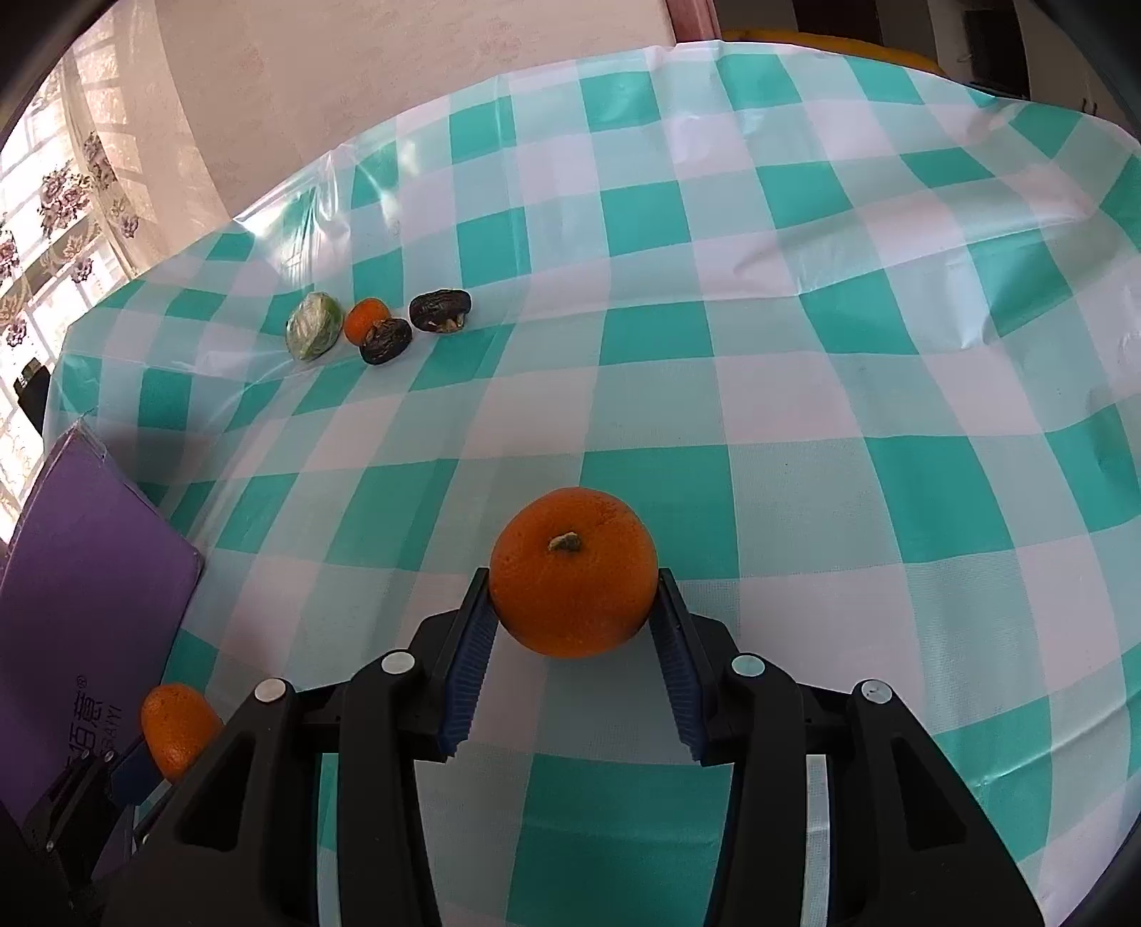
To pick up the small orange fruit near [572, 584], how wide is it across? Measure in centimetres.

4.1 centimetres.

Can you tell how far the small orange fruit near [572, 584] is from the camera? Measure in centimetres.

9.6 centimetres.

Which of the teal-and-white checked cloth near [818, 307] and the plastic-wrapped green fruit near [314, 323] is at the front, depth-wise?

The teal-and-white checked cloth.

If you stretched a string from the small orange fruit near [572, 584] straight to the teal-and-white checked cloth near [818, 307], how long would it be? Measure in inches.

8.2 inches.

